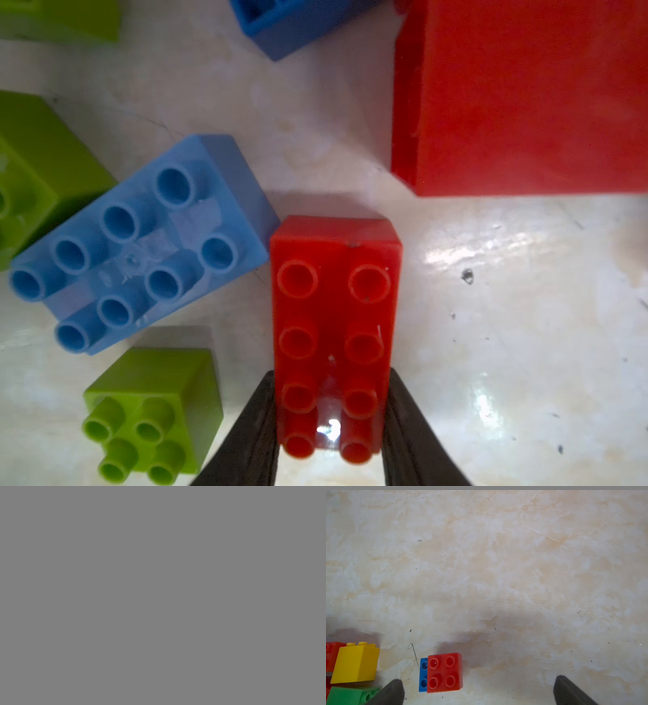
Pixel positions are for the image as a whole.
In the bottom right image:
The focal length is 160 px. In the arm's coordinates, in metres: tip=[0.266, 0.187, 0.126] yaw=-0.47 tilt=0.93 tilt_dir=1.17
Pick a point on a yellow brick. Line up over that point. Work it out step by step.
Yellow brick: at (355, 665)
Where the gripper would land: (488, 684)
Offset right in the image ≈ -0.156 m
Offset up in the image ≈ 0.017 m
Image right, in the arm's axes = (cos(yaw), sin(yaw)) = (cos(-0.47), sin(-0.47)) = (0.892, -0.453)
Image up, in the arm's axes = (-sin(yaw), cos(yaw)) = (0.453, 0.892)
Move = offset right × image right + offset up × image up = -0.156 × (0.892, -0.453) + 0.017 × (0.453, 0.892) = (-0.131, 0.086) m
New position = tip + move = (0.266, 0.187) + (-0.131, 0.086) = (0.135, 0.273) m
Distance to move = √((-0.131)² + 0.086²) = 0.157 m
Lined up already (within 0.02 m)? 0.157 ≥ 0.02, so no
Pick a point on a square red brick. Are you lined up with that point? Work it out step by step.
Square red brick: at (445, 672)
Where the gripper would land: (488, 684)
Offset right in the image ≈ -0.040 m
Offset up in the image ≈ 0.010 m
Image right, in the arm's axes = (cos(yaw), sin(yaw)) = (cos(-0.47), sin(-0.47)) = (0.892, -0.453)
Image up, in the arm's axes = (-sin(yaw), cos(yaw)) = (0.453, 0.892)
Move = offset right × image right + offset up × image up = -0.040 × (0.892, -0.453) + 0.010 × (0.453, 0.892) = (-0.031, 0.027) m
New position = tip + move = (0.266, 0.187) + (-0.031, 0.027) = (0.235, 0.214) m
Distance to move = √((-0.031)² + 0.027²) = 0.041 m
Lined up (within 0.02 m)? 0.041 ≥ 0.02, so no
